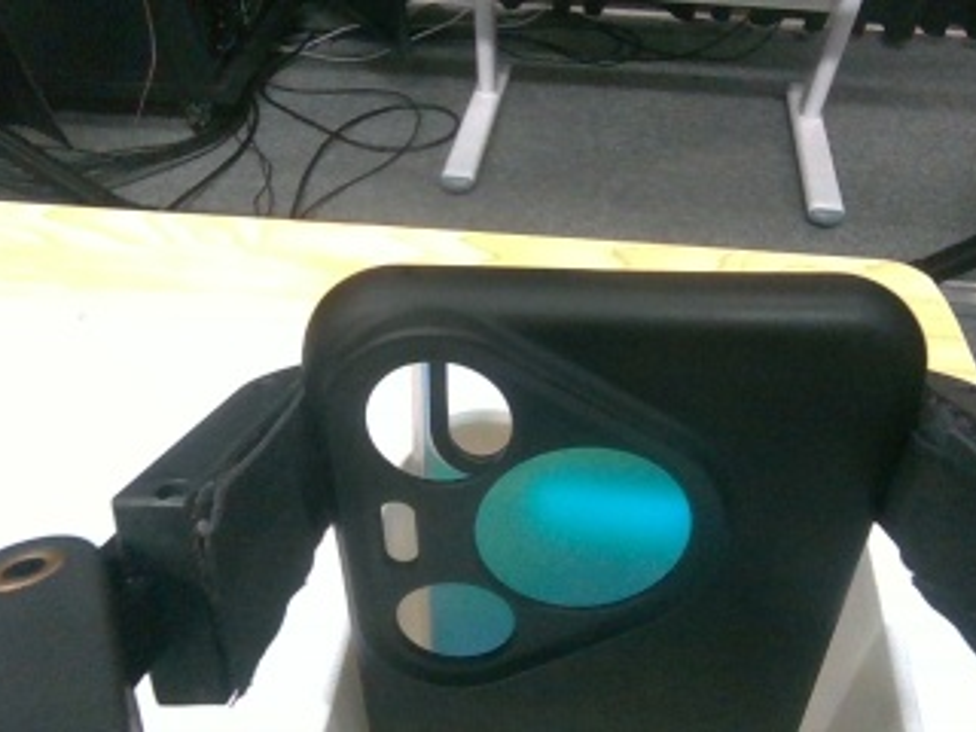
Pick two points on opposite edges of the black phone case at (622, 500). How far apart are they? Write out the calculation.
True span ≈ 7.3 cm
Edges: (333, 500), (879, 500)
Span in pixels = 879 - 333 = 546 px
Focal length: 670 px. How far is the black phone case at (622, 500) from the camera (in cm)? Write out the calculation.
Depth = focal length * true span / span in pixels = 670 * 7.3 / 546 = 9.0 cm
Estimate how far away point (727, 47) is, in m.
1.801
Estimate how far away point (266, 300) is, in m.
0.322
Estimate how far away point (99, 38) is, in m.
1.212
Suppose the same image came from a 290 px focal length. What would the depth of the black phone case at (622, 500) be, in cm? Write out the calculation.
Depth = focal length * true span / span in pixels = 290 * 7.3 / 546 = 3.9 cm
